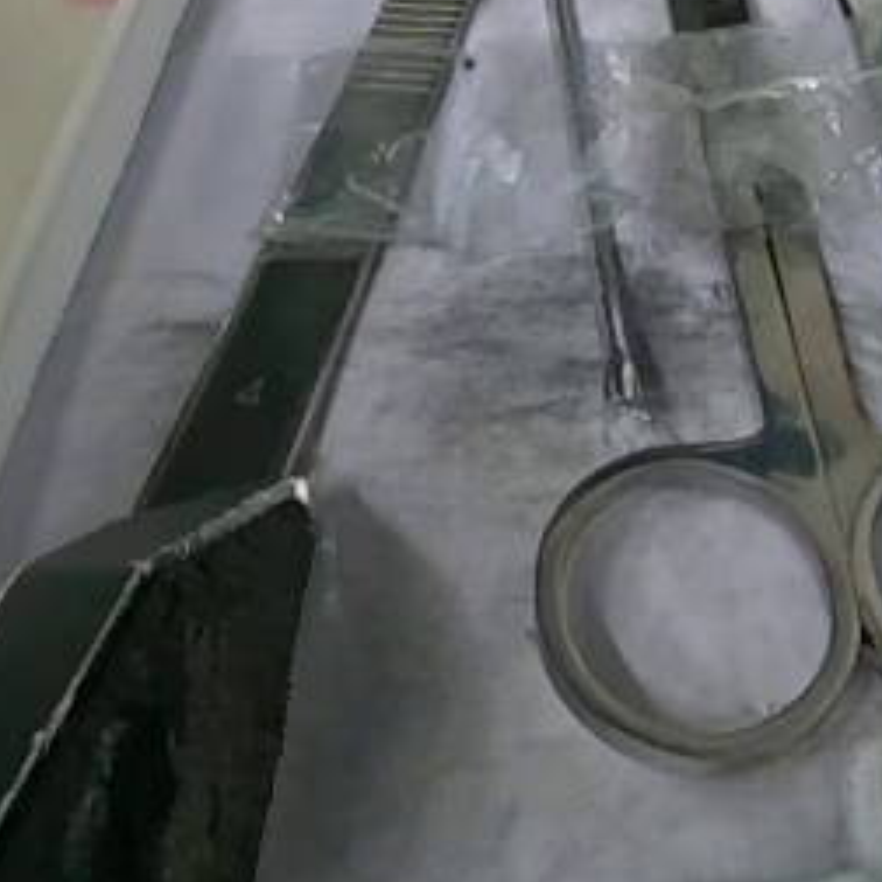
1. Measured side to side, is the handle @ (x=617, y=712) larger than 4 cm? Return a boolean.
false
2. Estimate depth: the handle @ (x=617, y=712).
9.3 cm
